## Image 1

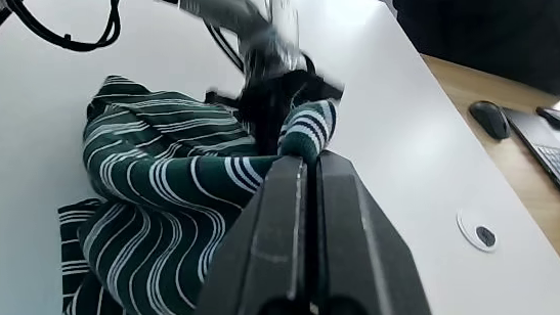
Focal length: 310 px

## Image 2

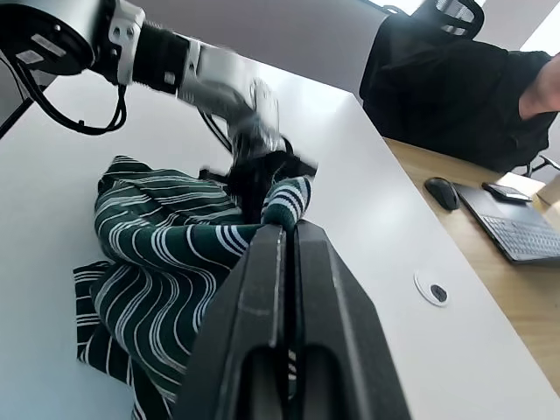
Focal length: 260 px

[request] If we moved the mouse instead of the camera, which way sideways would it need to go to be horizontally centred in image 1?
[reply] left
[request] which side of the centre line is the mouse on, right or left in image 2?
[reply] right
